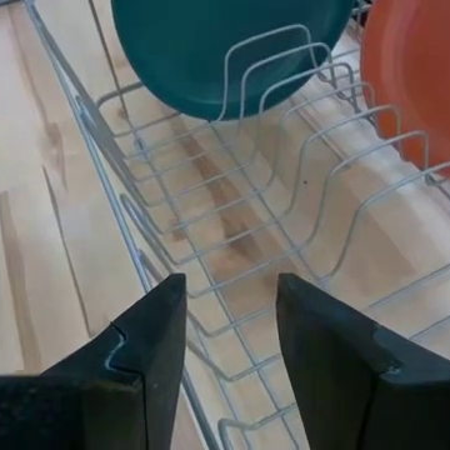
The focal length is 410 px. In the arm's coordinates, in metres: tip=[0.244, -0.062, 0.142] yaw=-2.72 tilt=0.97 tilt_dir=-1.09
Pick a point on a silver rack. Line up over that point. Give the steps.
Silver rack: at (310, 238)
Where the gripper would land: (247, 406)
Error right in the picture ~ 0.050 m
Error up in the picture ~ 0.111 m
Picture right, in the arm's axes = (cos(yaw), sin(yaw)) = (cos(-2.72), sin(-2.72)) = (-0.912, -0.409)
Picture up, in the arm's axes = (-sin(yaw), cos(yaw)) = (0.409, -0.912)
Move = error right * picture right + error up * picture up = 0.050 * (-0.912, -0.409) + 0.111 * (0.409, -0.912) = (0.000, -0.122) m
New position = tip + move = (0.244, -0.062) + (0.000, -0.122) = (0.244, -0.184) m
Length of the move = sqrt(0.000**2 + (-0.122)**2) = 0.122 m
Lined up before the move (within 0.02 m)? 0.122 >= 0.02, so no
